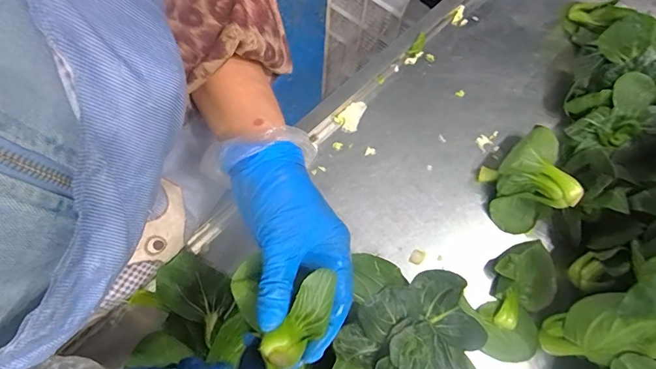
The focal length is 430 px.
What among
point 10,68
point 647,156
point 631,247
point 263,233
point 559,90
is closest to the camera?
point 10,68

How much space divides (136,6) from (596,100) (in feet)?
1.492

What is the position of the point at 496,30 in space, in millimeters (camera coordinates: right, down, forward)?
(213, -194, 540)

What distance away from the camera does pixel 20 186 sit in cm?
17.5

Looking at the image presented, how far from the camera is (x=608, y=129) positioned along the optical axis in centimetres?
45.1

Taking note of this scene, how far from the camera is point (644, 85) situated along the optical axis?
17.59 inches

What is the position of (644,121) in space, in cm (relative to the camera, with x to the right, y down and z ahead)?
(33.5, -6.7, 45.2)

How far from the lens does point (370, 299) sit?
343 millimetres

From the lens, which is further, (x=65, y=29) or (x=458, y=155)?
(x=458, y=155)

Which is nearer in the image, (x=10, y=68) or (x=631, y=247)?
(x=10, y=68)

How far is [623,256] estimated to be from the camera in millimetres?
395

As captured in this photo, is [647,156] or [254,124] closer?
[254,124]

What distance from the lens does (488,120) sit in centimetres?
49.3

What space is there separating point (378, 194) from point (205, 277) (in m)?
0.193

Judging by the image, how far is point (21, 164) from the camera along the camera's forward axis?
0.172 m

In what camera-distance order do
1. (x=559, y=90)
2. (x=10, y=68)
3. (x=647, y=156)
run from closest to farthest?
1. (x=10, y=68)
2. (x=647, y=156)
3. (x=559, y=90)

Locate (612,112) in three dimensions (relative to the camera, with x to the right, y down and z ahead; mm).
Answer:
(298, -75, 446)

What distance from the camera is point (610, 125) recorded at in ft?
1.479

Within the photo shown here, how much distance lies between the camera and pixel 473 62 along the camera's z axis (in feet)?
1.704

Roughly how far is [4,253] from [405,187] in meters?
0.355

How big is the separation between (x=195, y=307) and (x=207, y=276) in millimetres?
28

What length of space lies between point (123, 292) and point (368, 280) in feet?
0.628

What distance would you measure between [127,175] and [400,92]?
0.355m
